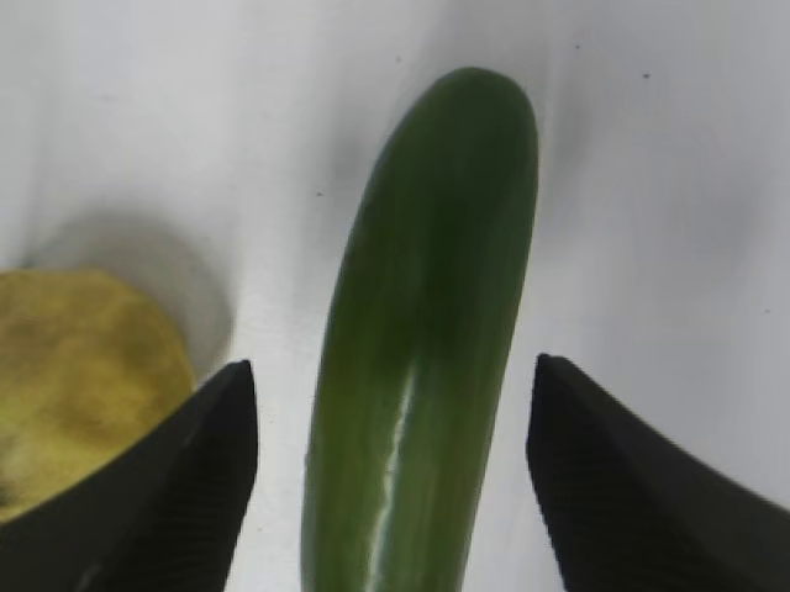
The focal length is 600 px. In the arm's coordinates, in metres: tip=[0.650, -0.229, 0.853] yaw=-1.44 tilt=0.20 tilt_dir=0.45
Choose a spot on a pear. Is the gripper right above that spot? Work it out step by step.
Pear: pixel (82, 370)
Going straight down, the gripper lands at: (394, 372)
Gap right in the image ≈ -0.065 m
Gap up in the image ≈ 0.004 m
Image right, in the arm's axes = (cos(yaw), sin(yaw)) = (cos(-1.44), sin(-1.44)) = (0.130, -0.991)
Image up, in the arm's axes = (-sin(yaw), cos(yaw)) = (0.991, 0.130)
Move = gap right · image right + gap up · image up = -0.065 · (0.130, -0.991) + 0.004 · (0.991, 0.130) = (-0.004, 0.065) m
New position = tip + move = (0.650, -0.229) + (-0.004, 0.065) = (0.646, -0.164) m
Length of the move = √((-0.004)² + 0.065²) = 0.065 m
Lined up (within 0.02 m)? 0.065 ≥ 0.02, so no
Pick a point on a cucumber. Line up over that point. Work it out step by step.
Cucumber: pixel (425, 334)
Going straight down, the gripper lands at: (394, 372)
Gap right in the image ≈ 0.007 m
Gap up in the image ≈ 0.008 m
Image right, in the arm's axes = (cos(yaw), sin(yaw)) = (cos(-1.44), sin(-1.44)) = (0.130, -0.991)
Image up, in the arm's axes = (-sin(yaw), cos(yaw)) = (0.991, 0.130)
Move = gap right · image right + gap up · image up = 0.007 · (0.130, -0.991) + 0.008 · (0.991, 0.130) = (0.009, -0.006) m
New position = tip + move = (0.650, -0.229) + (0.009, -0.006) = (0.659, -0.235) m
Length of the move = √(0.009² + (-0.006)²) = 0.011 m
Lined up before moving (within 0.02 m)? 0.011 < 0.02, so yes
